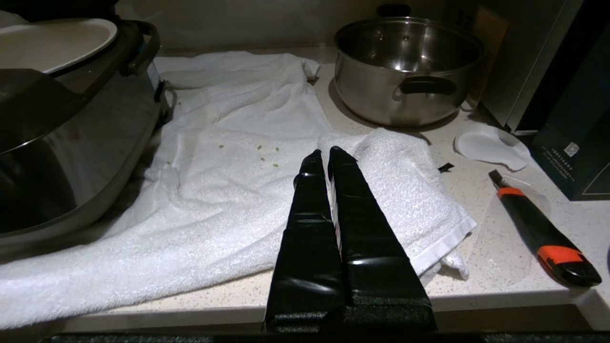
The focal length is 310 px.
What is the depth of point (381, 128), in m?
0.404
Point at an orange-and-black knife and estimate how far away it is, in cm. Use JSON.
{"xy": [543, 231], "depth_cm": 35.9}
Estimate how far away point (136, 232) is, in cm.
36.5
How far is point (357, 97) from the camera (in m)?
0.531
